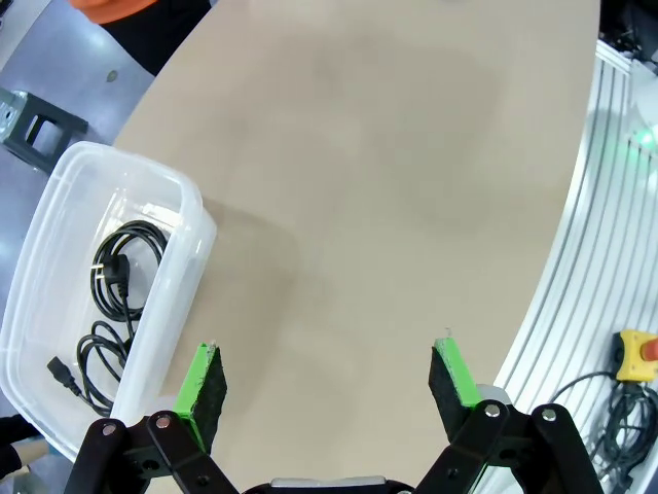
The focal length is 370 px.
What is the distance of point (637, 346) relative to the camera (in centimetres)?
42.7

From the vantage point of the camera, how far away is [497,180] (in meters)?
0.409

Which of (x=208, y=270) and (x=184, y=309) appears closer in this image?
(x=184, y=309)

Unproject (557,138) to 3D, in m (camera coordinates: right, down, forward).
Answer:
(0.302, -0.151, 0.408)

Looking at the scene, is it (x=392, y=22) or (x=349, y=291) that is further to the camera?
(x=392, y=22)

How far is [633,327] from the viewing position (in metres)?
0.487

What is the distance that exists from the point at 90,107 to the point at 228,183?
1.722 meters

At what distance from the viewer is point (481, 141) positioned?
1.373 feet

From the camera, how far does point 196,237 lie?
35.4 centimetres

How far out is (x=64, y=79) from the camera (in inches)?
64.28

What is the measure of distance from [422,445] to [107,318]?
0.415m

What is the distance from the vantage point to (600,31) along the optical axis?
0.559m

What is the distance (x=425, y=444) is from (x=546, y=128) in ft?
1.375

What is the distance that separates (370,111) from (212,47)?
270 mm

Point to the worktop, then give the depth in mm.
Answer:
(392,153), 427 mm

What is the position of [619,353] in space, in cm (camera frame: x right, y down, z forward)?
(47.8, 16.3, 46.0)

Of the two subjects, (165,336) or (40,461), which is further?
(40,461)

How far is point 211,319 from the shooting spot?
16.44 inches
